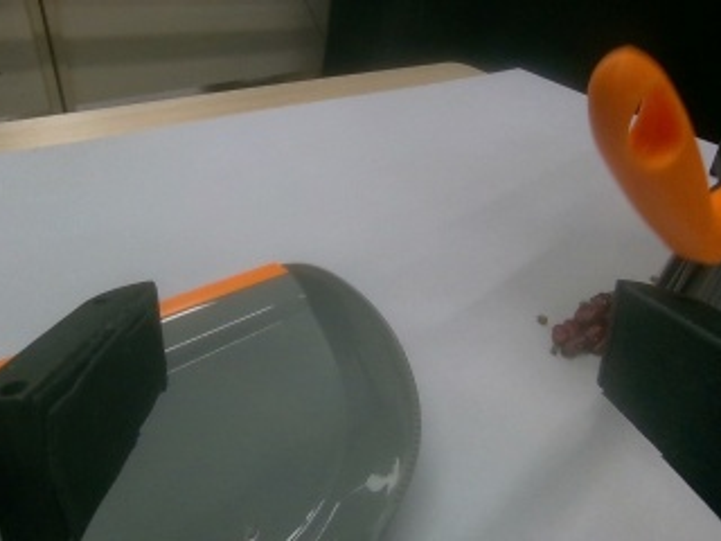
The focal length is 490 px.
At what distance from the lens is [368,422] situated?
202mm

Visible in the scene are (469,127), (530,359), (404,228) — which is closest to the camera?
(530,359)

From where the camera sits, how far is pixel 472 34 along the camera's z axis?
3.947ft

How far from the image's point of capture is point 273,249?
0.922 feet

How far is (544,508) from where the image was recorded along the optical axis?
18.7 centimetres

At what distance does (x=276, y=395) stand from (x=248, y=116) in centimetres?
29.3

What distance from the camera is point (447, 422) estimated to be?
0.21 metres

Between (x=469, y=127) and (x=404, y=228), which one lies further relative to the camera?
(x=469, y=127)

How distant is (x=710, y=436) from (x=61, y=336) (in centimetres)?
9.4

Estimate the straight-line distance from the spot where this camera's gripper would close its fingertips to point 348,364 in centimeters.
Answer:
11.0

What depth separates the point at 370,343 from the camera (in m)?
0.21

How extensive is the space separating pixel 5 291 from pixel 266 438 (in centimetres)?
14.8

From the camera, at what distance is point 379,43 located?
1.45m

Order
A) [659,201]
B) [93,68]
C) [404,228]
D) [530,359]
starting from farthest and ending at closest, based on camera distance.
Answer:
[93,68] > [404,228] > [530,359] > [659,201]

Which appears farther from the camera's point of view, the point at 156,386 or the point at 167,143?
the point at 167,143

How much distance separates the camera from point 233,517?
16.2 cm

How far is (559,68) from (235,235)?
3.062ft

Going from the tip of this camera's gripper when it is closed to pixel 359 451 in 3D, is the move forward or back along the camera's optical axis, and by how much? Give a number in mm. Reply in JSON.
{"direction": "forward", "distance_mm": 77}

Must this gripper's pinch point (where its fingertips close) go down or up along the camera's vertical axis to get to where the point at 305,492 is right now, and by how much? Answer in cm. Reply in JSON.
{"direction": "down", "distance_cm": 7.2}

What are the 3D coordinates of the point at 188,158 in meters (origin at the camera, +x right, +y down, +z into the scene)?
(-0.125, -0.081, 0.347)

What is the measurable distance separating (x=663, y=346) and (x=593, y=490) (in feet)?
0.48

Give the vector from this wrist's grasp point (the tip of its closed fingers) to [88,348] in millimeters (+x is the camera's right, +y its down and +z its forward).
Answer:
(-42, 3, -47)

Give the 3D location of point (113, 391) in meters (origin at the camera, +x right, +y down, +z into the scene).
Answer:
(-0.037, 0.018, 0.071)

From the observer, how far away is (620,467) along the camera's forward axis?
0.21 metres

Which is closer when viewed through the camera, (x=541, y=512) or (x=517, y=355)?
(x=541, y=512)

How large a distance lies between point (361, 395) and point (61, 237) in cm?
18.6

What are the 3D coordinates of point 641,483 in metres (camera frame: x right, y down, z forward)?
(0.113, 0.086, 0.203)
